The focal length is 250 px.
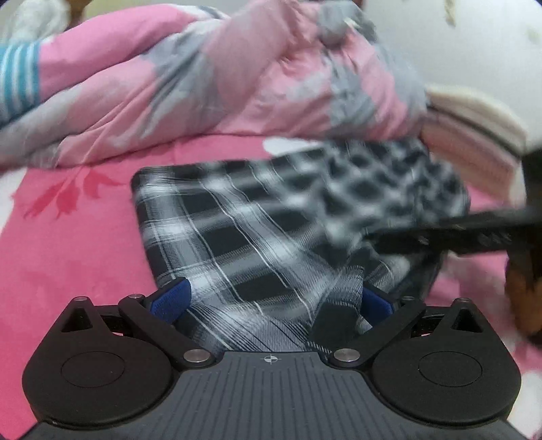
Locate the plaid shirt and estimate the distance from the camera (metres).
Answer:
(257, 216), 0.223 metres

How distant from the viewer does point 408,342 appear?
2.38 inches

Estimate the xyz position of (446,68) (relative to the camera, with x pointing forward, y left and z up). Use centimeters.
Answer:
(113.7, -115.3, 100.6)

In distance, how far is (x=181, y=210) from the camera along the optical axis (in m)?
0.21

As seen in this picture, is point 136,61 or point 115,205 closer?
point 115,205

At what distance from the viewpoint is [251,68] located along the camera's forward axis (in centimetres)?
40.6

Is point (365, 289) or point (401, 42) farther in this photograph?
point (401, 42)

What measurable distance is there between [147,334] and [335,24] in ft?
2.41

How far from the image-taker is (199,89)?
34.6 centimetres

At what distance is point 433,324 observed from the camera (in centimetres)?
8.0

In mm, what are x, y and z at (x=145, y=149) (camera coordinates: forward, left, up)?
(343, 195, 110)

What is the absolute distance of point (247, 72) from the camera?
1.319 ft

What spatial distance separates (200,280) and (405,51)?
2.04m

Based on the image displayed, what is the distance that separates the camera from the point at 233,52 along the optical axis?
0.36 meters

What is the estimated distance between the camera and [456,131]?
491 mm

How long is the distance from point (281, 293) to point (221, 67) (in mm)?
378

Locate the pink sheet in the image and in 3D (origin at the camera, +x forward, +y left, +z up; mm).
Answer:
(68, 257), at (155, 166, -30)

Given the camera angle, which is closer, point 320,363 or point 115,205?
point 320,363

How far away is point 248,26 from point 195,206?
1.271ft
